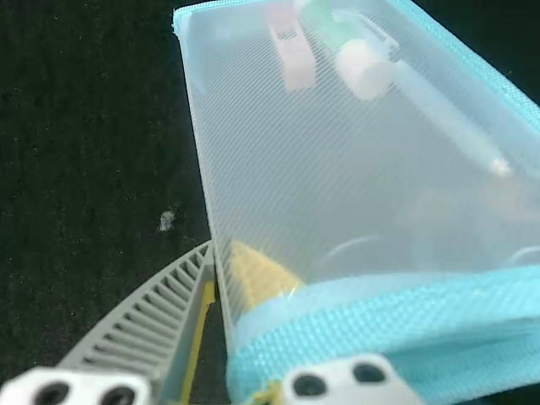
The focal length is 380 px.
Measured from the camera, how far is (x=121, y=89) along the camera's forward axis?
0.28 meters

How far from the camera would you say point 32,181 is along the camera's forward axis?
0.27 meters

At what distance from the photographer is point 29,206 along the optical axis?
0.27 m

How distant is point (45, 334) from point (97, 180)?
0.356 ft

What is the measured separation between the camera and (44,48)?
0.931 ft

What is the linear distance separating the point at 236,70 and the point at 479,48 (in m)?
0.18

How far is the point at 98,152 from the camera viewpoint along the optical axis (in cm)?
27.1

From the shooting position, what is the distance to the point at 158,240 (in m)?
0.26

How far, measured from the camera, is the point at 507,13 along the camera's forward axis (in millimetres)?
268

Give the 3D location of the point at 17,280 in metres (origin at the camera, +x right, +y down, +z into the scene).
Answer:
(-0.165, 0.058, 0.262)

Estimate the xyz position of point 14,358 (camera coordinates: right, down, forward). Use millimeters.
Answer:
(-164, 108, 256)

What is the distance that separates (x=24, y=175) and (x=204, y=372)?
18.4cm

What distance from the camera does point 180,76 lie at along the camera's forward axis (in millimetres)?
277

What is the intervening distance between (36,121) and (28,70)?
0.131 feet

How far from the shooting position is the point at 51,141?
274 mm

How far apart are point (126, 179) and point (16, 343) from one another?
5.18 inches

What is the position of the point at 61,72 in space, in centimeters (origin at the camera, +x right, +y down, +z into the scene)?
(-14.5, -9.0, 28.1)
